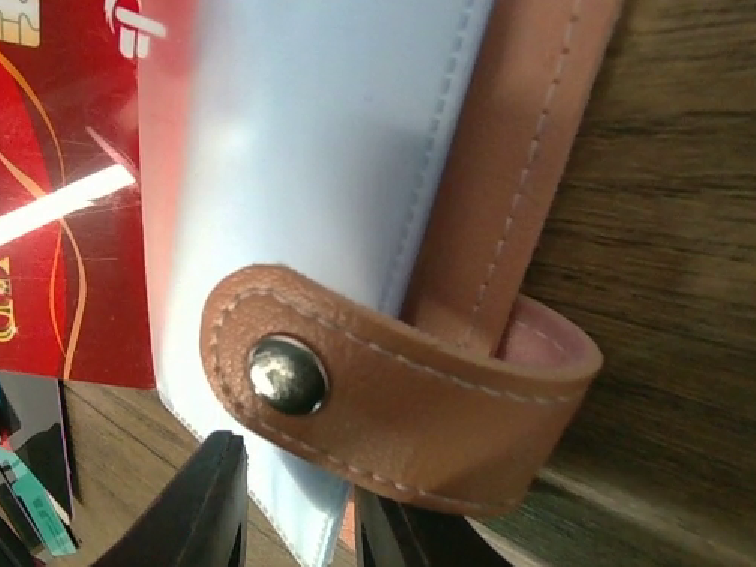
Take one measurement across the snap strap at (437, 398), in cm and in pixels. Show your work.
Real size ≈ 4.0 cm
Endpoints: (204, 370), (572, 415)
Apparent size = √((572 − 204)² + (415 − 370)²) = 371 px
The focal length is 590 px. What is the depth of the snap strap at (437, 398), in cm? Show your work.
Depth = focal length × real size / apparent size = 590 × 4.0 / 371 = 6.4 cm
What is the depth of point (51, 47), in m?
0.093
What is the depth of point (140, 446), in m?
0.176
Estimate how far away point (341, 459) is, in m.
0.066
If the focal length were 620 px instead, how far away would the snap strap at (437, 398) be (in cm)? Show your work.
Depth = focal length × real size / apparent size = 620 × 4.0 / 371 = 6.7 cm
